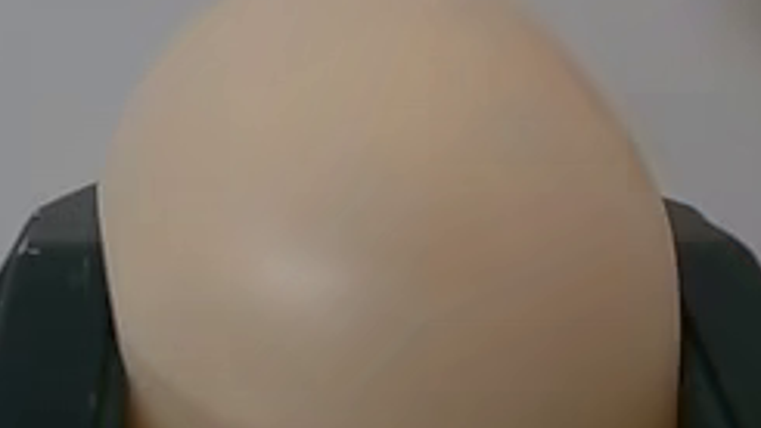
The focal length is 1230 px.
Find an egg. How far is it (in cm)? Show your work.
Position in the image: (392, 268)
Endpoints: (123, 354), (675, 288)
Size in pixels = √((675 - 123)² + (354 - 288)²) = 556 px
Actual size ≈ 3.2 cm
Distance from the camera = focal length × actual size / size in pixels = 1230 × 3.2 / 556 = 7.1 cm
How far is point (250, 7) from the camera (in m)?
0.081
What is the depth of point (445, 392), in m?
0.064
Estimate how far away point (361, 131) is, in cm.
7.0
